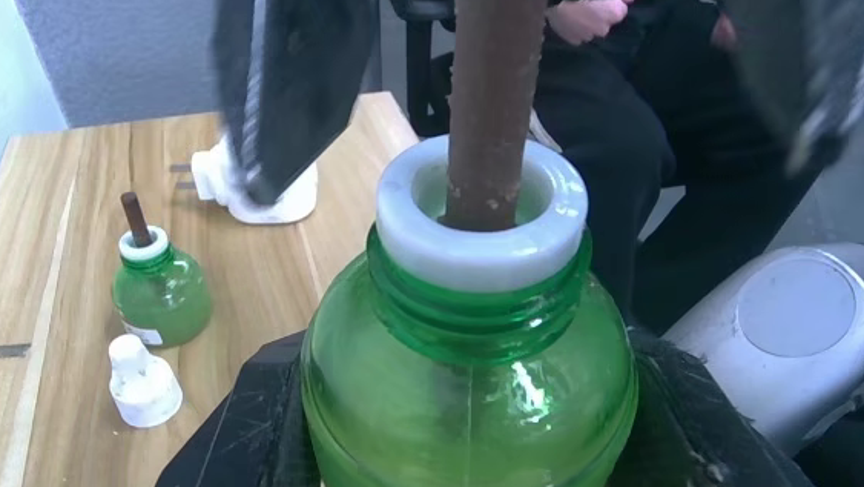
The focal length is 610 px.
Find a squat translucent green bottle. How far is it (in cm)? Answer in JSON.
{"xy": [468, 412], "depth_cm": 6.3}
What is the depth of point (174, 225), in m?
0.38
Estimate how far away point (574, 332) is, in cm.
6.7
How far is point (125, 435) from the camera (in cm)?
26.0
